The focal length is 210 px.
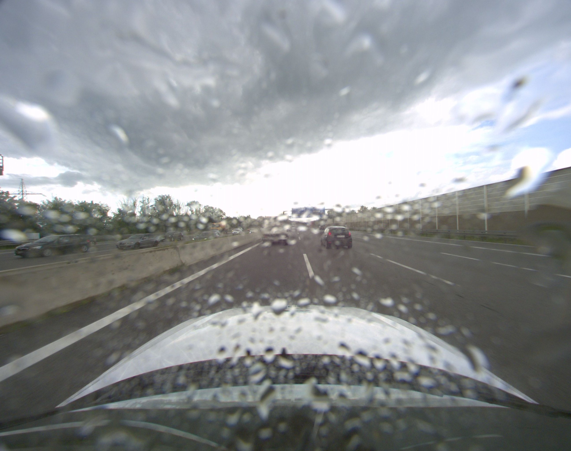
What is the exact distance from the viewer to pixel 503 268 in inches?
283

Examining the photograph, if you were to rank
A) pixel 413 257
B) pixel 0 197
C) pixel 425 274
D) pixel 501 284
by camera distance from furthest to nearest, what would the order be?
pixel 0 197, pixel 413 257, pixel 425 274, pixel 501 284

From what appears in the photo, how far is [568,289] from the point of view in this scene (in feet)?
15.9

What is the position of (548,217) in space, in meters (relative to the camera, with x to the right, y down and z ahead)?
(21.22, -0.59, 17.52)

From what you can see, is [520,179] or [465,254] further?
[520,179]

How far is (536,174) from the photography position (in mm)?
18309

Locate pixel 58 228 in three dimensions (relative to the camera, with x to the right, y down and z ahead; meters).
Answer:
(-56.89, 1.06, 52.68)

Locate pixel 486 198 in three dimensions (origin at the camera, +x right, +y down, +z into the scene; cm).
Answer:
(2139, -278, 2325)

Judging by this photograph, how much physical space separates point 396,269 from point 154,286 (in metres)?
7.41

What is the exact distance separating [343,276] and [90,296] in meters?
6.12

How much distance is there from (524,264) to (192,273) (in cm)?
1187

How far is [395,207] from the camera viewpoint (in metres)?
45.1

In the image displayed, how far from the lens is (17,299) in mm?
3493

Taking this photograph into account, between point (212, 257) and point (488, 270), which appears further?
point (212, 257)

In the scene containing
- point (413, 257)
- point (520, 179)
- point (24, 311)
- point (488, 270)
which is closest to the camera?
point (24, 311)

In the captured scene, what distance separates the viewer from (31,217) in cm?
5037

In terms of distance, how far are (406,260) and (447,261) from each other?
5.16 feet

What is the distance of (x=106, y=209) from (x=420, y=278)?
98852 mm

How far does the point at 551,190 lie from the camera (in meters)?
17.4

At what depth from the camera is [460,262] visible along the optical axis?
27.4 ft

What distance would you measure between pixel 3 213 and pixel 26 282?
73.9 metres

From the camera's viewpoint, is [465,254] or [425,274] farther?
[465,254]

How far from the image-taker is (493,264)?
794 centimetres
